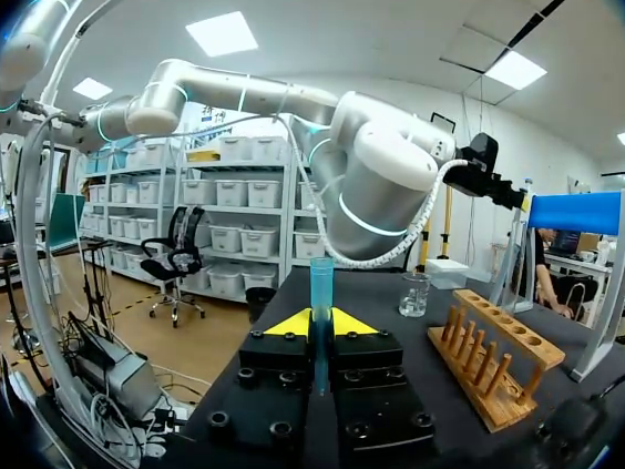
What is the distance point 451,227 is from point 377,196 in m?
2.538

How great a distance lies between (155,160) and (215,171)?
2.383 ft

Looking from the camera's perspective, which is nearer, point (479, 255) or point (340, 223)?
point (340, 223)

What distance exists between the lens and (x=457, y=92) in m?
2.146

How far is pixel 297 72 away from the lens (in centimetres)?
231.6

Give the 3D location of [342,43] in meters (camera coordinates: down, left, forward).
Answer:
(-1.866, -0.277, 1.718)

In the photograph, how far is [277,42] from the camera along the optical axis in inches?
68.64

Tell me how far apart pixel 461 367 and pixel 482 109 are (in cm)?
335.5

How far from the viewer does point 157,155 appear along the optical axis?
2009 mm

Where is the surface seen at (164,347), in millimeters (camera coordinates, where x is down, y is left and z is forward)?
(790, 1033, 1246)

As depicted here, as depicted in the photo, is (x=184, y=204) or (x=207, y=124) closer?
(x=184, y=204)

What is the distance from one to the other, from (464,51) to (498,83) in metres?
0.762

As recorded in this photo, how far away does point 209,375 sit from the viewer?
43.26 inches

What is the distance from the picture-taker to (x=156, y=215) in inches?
98.50

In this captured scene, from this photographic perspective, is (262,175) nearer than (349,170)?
No

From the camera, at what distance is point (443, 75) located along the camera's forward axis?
6.235 feet

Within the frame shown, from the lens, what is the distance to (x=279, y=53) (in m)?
1.937
